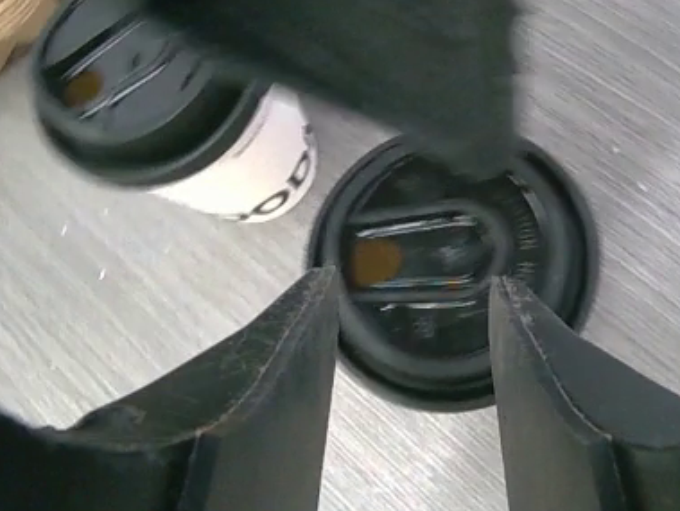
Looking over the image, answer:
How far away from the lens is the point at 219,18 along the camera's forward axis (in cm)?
11.2

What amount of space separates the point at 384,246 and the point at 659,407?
0.13m

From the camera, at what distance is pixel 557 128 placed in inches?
12.66

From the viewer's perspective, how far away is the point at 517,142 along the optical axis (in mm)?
138

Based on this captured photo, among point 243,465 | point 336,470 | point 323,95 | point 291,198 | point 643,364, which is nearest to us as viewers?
point 243,465

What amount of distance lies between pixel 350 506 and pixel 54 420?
15.1 cm

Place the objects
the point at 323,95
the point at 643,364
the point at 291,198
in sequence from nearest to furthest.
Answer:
the point at 323,95, the point at 643,364, the point at 291,198

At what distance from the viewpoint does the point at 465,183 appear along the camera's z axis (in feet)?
0.67

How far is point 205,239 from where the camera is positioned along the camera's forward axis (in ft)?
1.18

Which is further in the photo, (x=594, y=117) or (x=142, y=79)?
(x=594, y=117)

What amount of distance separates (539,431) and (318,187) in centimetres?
27.2

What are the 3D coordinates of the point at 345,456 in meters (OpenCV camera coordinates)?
(0.003, 0.088, 0.317)

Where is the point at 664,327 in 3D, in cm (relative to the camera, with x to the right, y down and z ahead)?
(14.0, 3.1, 29.1)

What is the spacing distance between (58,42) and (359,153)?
0.476 feet

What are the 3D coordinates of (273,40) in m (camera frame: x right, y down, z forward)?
(-0.011, -0.036, 0.118)

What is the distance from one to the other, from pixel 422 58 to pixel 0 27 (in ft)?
1.01

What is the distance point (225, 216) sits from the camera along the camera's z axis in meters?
0.34

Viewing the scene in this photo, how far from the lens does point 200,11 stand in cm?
11.0

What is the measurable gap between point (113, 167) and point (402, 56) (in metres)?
0.15

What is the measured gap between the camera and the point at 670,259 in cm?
29.5

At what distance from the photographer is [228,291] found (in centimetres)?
34.9

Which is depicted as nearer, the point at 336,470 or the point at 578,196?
the point at 578,196

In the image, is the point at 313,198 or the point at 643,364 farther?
the point at 313,198
